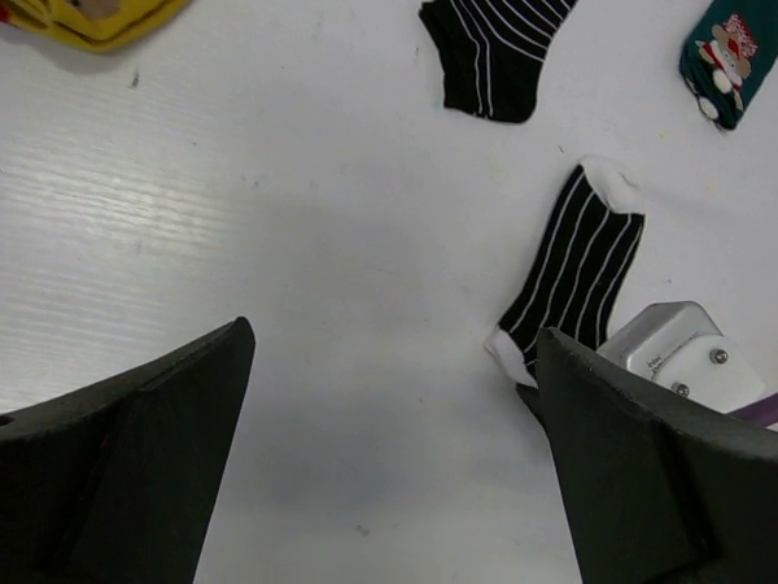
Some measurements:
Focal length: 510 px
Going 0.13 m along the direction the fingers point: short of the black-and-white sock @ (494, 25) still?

yes

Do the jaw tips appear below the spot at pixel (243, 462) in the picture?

no

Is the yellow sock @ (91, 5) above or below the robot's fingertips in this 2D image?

above

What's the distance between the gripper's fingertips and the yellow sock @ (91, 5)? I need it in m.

0.227 m

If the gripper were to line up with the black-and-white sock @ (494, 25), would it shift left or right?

right

